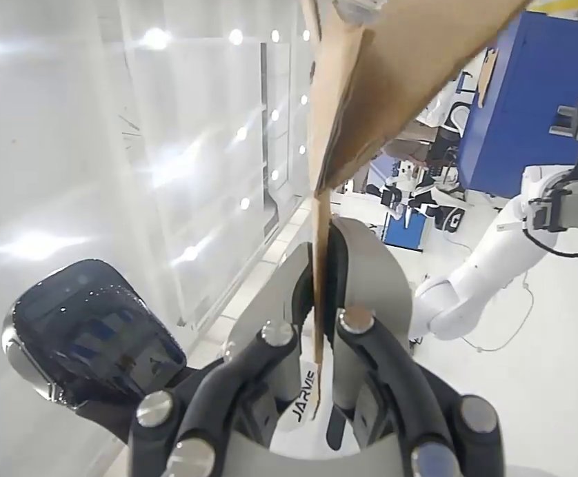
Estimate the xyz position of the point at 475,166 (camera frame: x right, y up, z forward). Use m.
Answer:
(0.750, 0.280, 1.262)

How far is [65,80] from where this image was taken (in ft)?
10.920

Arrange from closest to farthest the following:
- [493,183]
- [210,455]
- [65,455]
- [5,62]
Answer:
1. [210,455]
2. [493,183]
3. [5,62]
4. [65,455]

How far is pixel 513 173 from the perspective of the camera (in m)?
1.200

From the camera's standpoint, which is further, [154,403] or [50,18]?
[50,18]

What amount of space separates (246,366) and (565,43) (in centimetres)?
145.3

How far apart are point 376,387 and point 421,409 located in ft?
0.040

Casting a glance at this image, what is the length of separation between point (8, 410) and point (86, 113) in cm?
304.4

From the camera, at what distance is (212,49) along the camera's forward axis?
471.6 cm

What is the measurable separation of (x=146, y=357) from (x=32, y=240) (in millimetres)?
3650

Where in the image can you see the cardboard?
(322, 236)

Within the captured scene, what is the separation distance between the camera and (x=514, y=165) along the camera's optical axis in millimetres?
1189

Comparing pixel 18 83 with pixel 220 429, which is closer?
pixel 220 429

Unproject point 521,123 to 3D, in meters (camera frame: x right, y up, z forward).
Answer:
(0.847, 0.413, 1.132)

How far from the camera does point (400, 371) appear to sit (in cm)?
7.3

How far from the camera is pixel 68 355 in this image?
40.1 centimetres

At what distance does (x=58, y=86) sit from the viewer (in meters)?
3.279

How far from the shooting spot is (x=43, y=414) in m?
3.391
